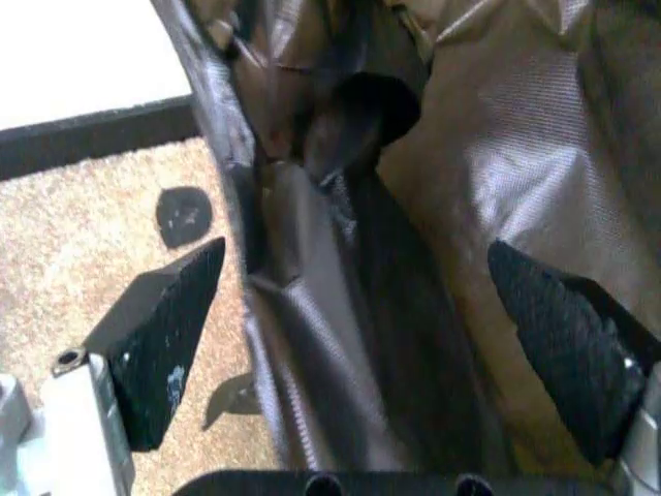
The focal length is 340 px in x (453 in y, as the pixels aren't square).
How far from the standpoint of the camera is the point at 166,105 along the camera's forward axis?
15.11 inches

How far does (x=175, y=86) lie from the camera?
37.4 cm

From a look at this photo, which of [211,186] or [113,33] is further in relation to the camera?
[211,186]

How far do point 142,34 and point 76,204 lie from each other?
16.3cm

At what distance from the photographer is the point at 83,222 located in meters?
0.37

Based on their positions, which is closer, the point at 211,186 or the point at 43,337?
the point at 43,337

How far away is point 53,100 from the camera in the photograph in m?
0.33

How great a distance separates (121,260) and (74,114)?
0.412ft

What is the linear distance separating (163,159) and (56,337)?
18.1 centimetres

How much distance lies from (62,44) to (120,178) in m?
0.12

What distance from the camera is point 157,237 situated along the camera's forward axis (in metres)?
0.38

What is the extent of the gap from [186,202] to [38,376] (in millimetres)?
188

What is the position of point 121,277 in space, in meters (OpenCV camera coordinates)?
(-0.222, 0.018, 0.355)

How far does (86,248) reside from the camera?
1.173 feet

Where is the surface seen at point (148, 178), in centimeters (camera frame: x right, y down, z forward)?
(-21.6, -6.9, 39.6)

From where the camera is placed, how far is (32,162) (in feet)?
1.19

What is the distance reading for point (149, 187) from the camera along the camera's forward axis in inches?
15.46

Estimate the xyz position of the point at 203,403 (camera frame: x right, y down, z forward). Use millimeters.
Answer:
(-124, 110, 331)

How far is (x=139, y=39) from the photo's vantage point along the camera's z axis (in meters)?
0.32

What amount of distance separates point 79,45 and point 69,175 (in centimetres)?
12.5
